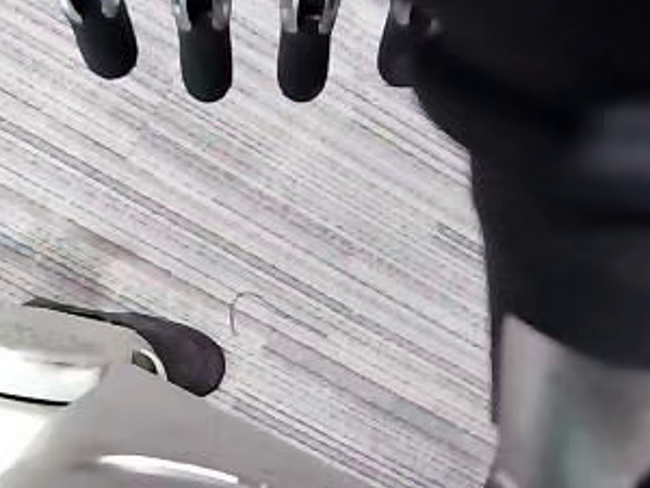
In this image, the depth of point 261,44 is roughly 62.8 centimeters.
The z-distance from the camera to point 211,129 is 59.9 centimeters.
Of the pair point 204,124 and point 547,152, the one farther out is point 204,124.
The distance between the lens and point 139,68 is 58.6 centimeters.
